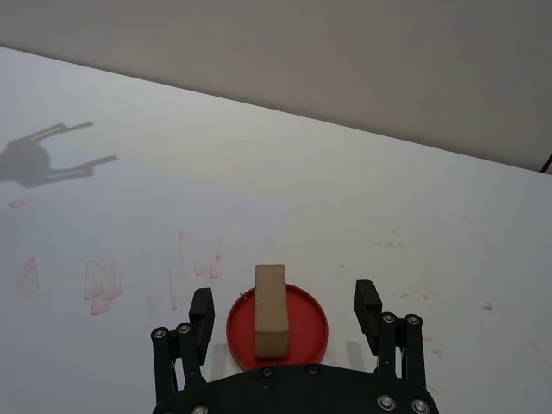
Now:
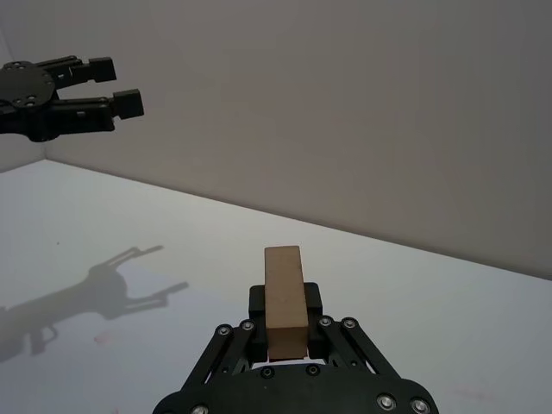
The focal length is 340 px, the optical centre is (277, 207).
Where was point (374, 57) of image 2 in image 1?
out of view
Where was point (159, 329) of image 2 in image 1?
[83, 196]
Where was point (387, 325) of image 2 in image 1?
[318, 192]
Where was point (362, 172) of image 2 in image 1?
[307, 43]
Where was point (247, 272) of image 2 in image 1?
[181, 147]
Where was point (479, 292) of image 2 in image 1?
[412, 166]
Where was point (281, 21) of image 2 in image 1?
out of view
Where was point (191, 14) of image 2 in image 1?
out of view
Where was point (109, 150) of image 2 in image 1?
[27, 22]
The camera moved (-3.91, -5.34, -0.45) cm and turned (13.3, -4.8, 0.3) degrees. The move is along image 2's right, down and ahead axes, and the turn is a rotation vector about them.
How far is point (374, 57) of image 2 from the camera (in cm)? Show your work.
Match in image 1: out of view, so can't triangulate
Depth ≈ 37.9 cm
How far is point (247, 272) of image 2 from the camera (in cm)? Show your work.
Match in image 1: (181, 147)
Lens distortion: small
With the camera's turn undone = (181, 147) rotated by (-13.3, 4.8, -0.3) degrees = (212, 227)
Disparity in y = 227 − 272 = -45 px
Pixels from centre = 227 − 207 = 20 px
Depth = (focal length × move down − pixels from centre × move ahead) ÷ disparity = (340 × (-5.34) − 20 × (-0.45)) ÷ (-45) = (-1815.6 − (-9)) ÷ (-45) = -1806.6 ÷ (-45) = 40.1 cm
